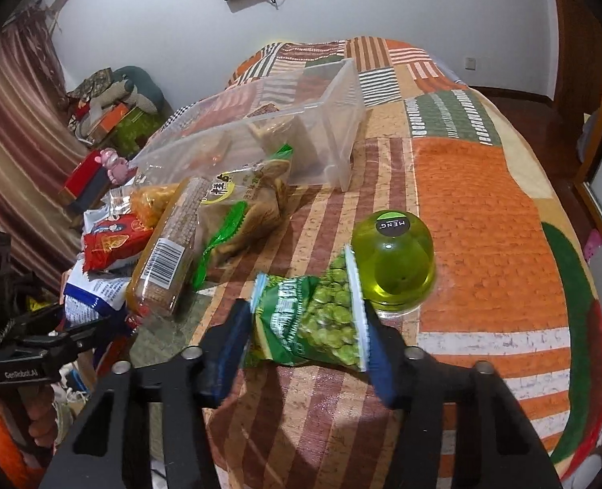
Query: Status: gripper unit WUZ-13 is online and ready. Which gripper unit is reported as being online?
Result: The unit reported as online is WUZ-13.
Query: From this vantage point, how far off is the patchwork bedspread seen at 489,205 in inches?
Result: ~5.5 inches
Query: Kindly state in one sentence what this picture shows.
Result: The picture shows a gripper at a green packet on a patchwork-covered surface, with other packaged goods nearby.
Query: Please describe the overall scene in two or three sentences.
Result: Several packaged items and a clear plastic container rest on a multicoloured patchwork cover in an indoor room. In the foreground, the dark jaws of a gripper are positioned around a green and white packet, beside a rounded, translucent green object. A curtain and a pile of assorted belongings can be seen on the left.
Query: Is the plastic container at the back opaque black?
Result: No, the container is transparent.
